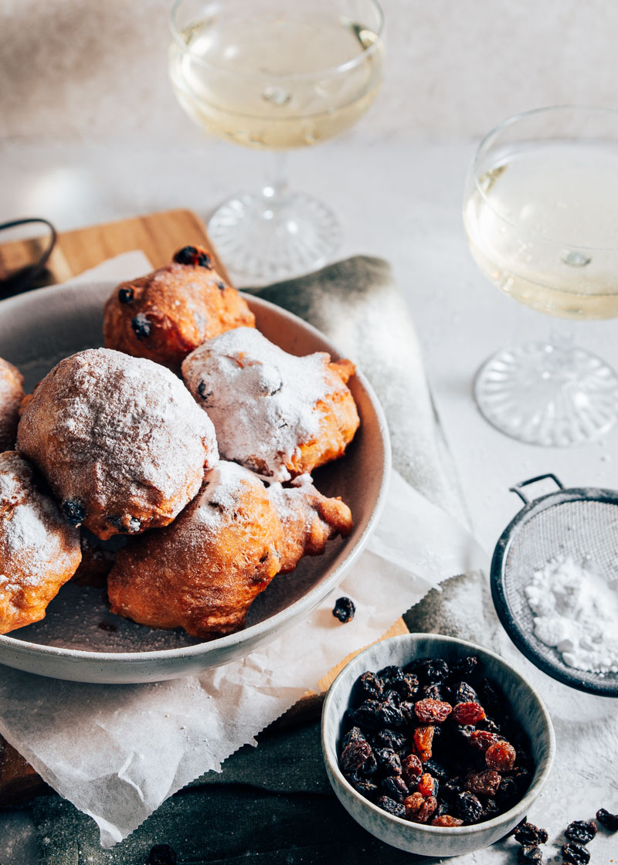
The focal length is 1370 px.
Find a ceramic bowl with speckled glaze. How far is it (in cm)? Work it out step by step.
Position in the image: (421, 831)
Endpoints: (371, 646), (497, 840)
Apparent span = √((497 − 371)² + (840 − 646)²) = 231 px
Physical span ≈ 8.9 cm
Depth = focal length × physical span / apparent span = 1370 × 8.9 / 231 = 52.8 cm
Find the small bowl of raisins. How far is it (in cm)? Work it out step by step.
Position in the image: (435, 743)
Endpoints: (329, 691), (538, 793)
Apparent span = √((538 − 329)² + (793 − 691)²) = 233 px
Physical span ≈ 9.0 cm
Depth = focal length × physical span / apparent span = 1370 × 9.0 / 233 = 52.9 cm
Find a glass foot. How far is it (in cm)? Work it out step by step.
Position in the image: (273, 235)
Endpoints: (211, 239), (339, 232)
Apparent span = √((339 − 211)² + (239 − 232)²) = 128 px
Physical span ≈ 8.0 cm
Depth = focal length × physical span / apparent span = 1370 × 8.0 / 128 = 85.6 cm
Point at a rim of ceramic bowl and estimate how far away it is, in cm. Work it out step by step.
Position in the image: (422, 825)
Endpoints: (326, 697), (546, 780)
Apparent span = √((546 − 326)² + (780 − 697)²) = 235 px
Physical span ≈ 8.7 cm
Depth = focal length × physical span / apparent span = 1370 × 8.7 / 235 = 50.7 cm
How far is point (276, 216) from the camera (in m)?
0.865
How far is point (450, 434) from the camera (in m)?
0.729
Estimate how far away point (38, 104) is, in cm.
88.5
